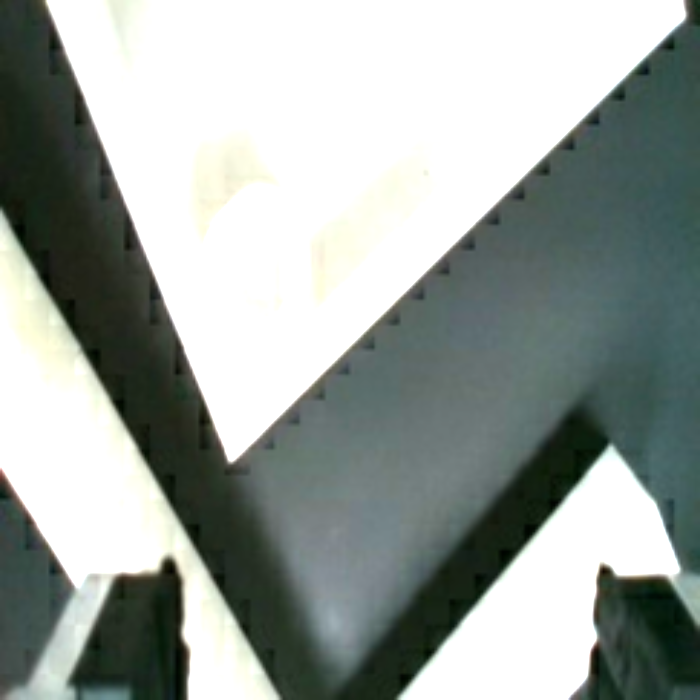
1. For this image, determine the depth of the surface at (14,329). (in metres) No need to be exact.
0.16
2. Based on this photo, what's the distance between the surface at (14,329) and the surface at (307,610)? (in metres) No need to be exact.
0.12
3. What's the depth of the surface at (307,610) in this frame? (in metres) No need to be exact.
0.21
